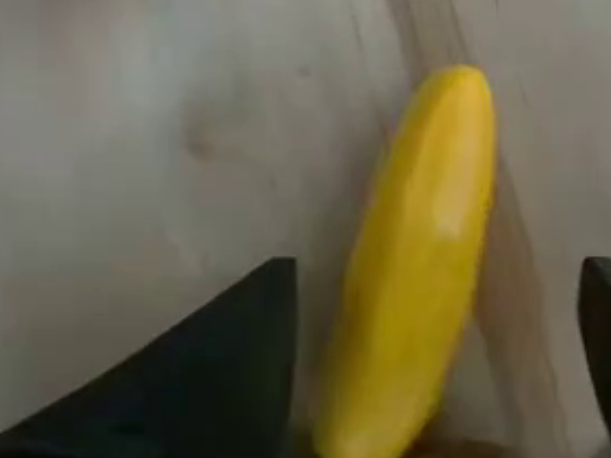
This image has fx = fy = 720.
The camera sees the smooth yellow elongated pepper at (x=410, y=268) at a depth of 10.0 cm.
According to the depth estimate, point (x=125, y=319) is 11.8 cm from the camera.
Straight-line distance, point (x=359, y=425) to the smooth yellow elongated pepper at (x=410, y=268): 2.3 cm.
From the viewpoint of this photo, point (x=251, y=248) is 11.6 cm away.
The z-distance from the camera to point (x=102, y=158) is 11.6 cm.
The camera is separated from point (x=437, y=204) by 9.8 cm.
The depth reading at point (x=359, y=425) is 10.3 cm.
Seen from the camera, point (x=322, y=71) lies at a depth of 11.3 cm.
